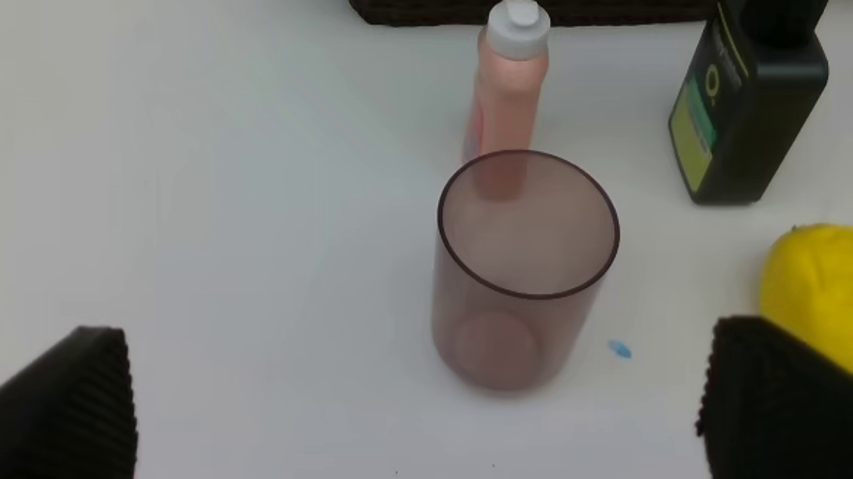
Q: gripper pushed 50 centimetres where it points... still short of the cup?
A: no
Q: Fingertips: closer than 10 centimetres to the pink bottle at (514, 38)?
A: no
Q: How much more forward travel do the fingers need to be level with the lemon? Round it. Don't use digits.
A: twenty-two centimetres
Q: How much does the wrist need to advance for the fingertips to be even with the dark green bottle at (754, 85)? Round it. Don't use digits.
A: twenty-seven centimetres
Q: Would the gripper have to move left or right to meet the cup?
A: right
Q: The gripper must shift which way to line up with the lemon, left or right?
A: right
